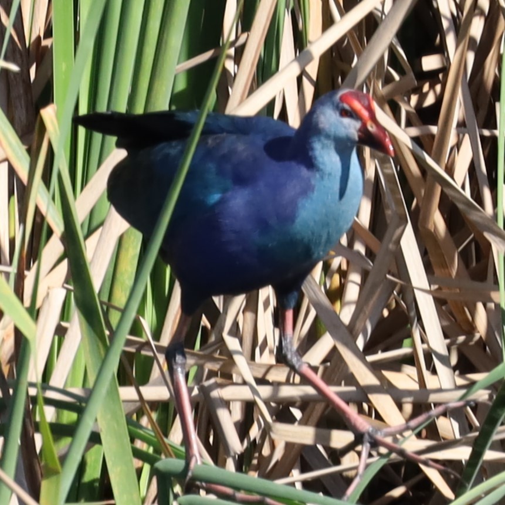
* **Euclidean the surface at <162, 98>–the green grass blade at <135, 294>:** 2.0 ft
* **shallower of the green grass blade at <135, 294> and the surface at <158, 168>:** the green grass blade at <135, 294>
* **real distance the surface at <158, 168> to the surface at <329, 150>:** 0.8 ft
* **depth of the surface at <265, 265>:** 5.0 ft
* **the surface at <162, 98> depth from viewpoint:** 5.4 ft
